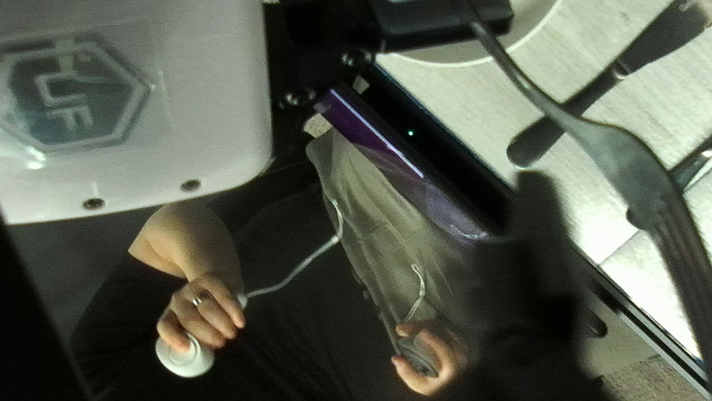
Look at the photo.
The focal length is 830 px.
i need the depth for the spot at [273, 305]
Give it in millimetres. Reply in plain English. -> 1183 millimeters.
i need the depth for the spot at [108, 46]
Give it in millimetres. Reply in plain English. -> 192 millimeters.
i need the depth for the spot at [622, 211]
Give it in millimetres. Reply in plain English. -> 541 millimeters.
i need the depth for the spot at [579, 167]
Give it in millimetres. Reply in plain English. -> 545 millimeters.
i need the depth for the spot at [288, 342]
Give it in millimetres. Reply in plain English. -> 1180 millimeters.
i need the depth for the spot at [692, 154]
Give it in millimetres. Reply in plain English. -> 482 millimeters.
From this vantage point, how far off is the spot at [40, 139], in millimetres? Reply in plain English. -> The spot at [40, 139] sits about 203 millimeters away.
